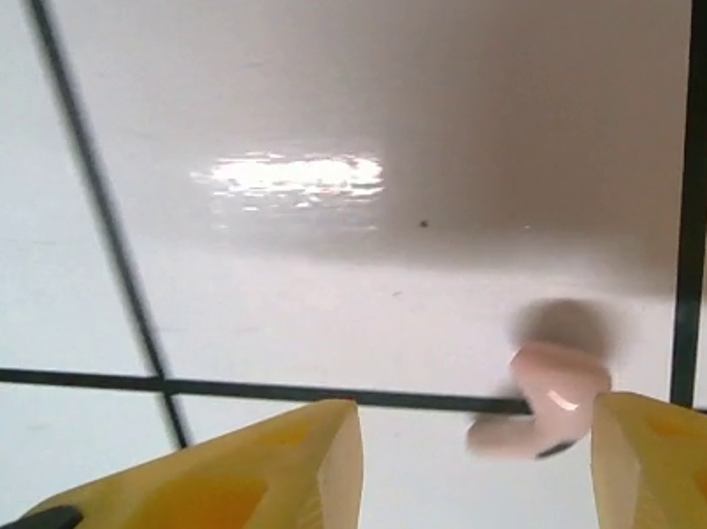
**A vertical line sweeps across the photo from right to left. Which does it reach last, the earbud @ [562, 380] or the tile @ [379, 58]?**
the tile

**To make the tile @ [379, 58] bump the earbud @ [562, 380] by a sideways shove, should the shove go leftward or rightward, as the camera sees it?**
rightward

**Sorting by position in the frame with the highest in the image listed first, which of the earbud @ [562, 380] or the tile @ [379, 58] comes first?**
the tile

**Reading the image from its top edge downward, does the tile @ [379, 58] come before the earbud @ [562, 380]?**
yes

